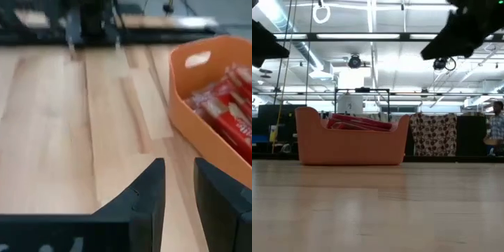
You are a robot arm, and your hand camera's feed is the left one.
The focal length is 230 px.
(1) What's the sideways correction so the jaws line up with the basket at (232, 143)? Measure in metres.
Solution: right by 0.087 m
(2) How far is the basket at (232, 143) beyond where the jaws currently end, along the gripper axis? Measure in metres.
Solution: 0.185 m
